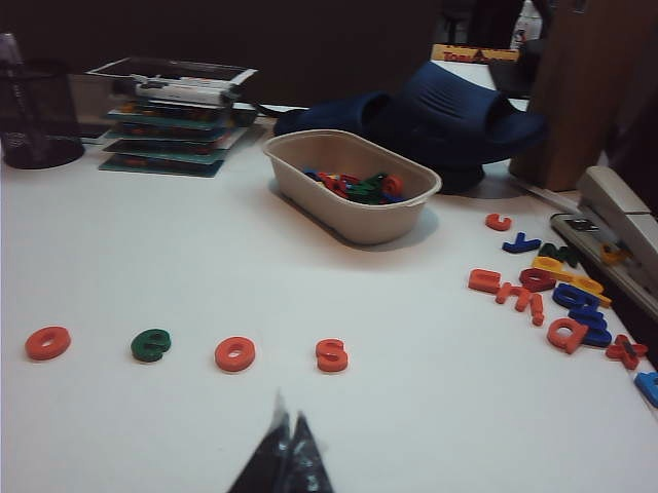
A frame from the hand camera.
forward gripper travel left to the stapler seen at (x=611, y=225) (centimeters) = 29
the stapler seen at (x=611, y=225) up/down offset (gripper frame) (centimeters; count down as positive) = +11
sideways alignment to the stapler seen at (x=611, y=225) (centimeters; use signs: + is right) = +24
